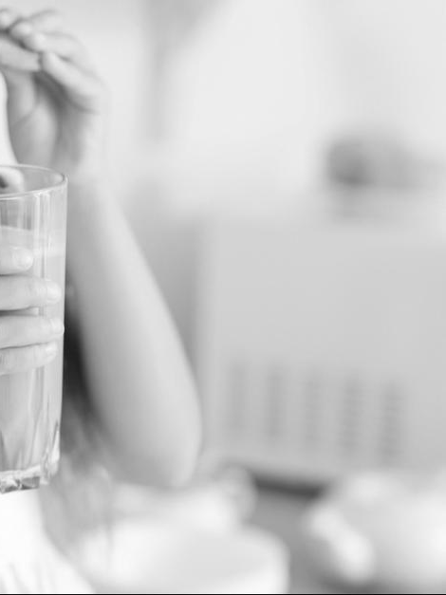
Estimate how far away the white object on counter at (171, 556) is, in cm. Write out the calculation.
Endpoints: (78, 556), (289, 558)
Actual size ≈ 13.8 cm
Size in the image = sqrt((289 - 78)^2 + (558 - 556)^2) = 211 px
Focal length ≈ 2040 px
Distance = focal length * actual size / size in the image = 2040 * 13.8 / 211 = 133.4 cm
